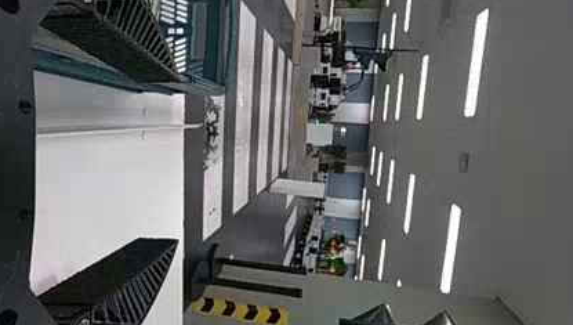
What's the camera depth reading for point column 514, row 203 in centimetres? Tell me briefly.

Maybe 267 cm.

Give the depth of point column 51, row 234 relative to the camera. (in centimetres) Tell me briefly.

I'd estimate 37 cm.

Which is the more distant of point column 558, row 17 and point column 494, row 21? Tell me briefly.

My answer is point column 494, row 21.

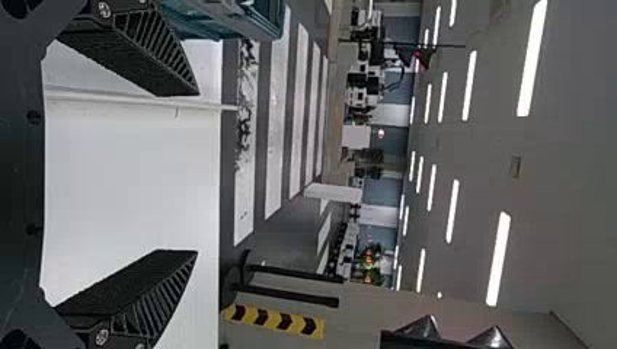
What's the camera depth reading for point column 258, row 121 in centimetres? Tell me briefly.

Maybe 283 cm.

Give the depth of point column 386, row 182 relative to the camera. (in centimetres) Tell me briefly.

I'd estimate 1443 cm.

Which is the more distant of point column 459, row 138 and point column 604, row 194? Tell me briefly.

My answer is point column 459, row 138.

